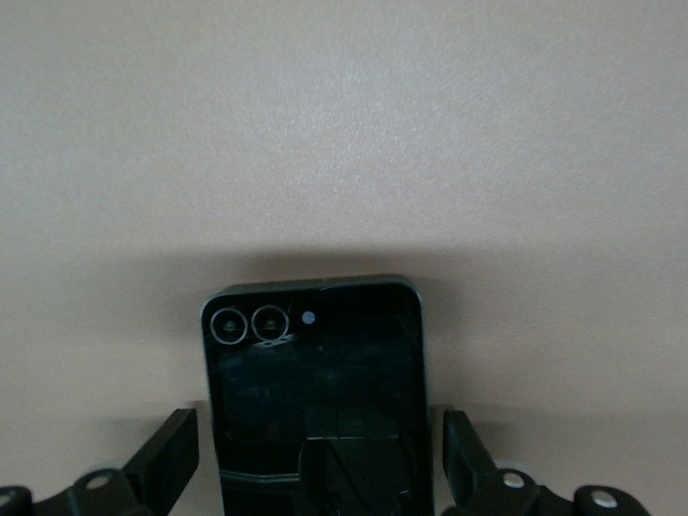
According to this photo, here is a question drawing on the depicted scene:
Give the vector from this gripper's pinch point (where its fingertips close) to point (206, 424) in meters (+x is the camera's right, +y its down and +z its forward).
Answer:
(-0.040, -0.004, -0.016)

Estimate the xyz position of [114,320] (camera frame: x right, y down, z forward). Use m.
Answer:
(-0.081, 0.020, 0.143)

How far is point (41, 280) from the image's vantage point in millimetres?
142

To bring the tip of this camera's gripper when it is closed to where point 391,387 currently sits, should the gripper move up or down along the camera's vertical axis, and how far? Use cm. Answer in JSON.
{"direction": "up", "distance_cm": 2.4}

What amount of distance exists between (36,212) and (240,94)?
0.263 feet

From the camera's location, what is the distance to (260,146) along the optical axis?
5.30 inches

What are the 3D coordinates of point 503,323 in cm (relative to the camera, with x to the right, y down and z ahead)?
(5.3, 2.0, 14.0)

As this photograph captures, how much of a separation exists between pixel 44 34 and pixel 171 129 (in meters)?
0.05

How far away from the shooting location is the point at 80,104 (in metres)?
0.14

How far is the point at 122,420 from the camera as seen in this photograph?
0.15m

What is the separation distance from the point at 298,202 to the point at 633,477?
0.495 ft

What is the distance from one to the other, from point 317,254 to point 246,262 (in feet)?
0.08

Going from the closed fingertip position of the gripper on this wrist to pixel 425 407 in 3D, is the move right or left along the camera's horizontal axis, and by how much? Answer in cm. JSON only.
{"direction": "right", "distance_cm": 3.5}

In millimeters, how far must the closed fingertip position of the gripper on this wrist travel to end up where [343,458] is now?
34

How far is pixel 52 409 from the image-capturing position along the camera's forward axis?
5.83 inches

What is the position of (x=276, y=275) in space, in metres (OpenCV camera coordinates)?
(-0.024, 0.004, 0.140)

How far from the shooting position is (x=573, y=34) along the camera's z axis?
0.13 meters

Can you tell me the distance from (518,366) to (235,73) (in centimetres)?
13.4

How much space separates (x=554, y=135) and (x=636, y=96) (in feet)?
0.09

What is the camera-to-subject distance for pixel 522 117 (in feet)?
0.43

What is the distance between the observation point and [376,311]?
4.96 inches

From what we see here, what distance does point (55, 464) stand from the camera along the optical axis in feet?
0.49

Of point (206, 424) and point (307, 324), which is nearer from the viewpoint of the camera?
point (307, 324)
